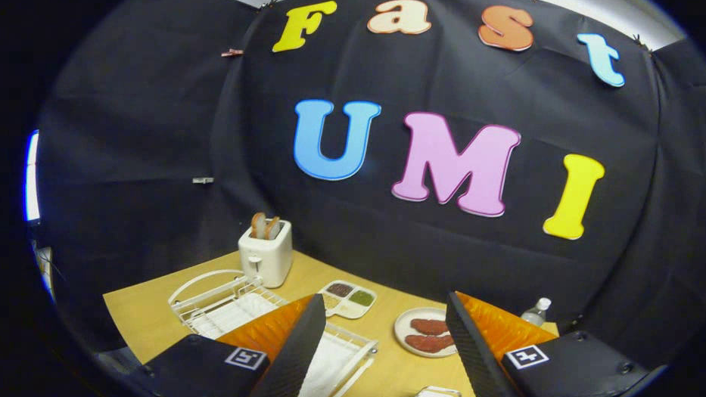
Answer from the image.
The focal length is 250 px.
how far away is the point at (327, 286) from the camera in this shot around 705 mm
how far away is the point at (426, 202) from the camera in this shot around 746 mm
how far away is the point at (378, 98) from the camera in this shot around 746 mm
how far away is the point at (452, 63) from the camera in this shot around 626 mm
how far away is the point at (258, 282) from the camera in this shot around 629 mm
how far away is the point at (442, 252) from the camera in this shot around 746 mm
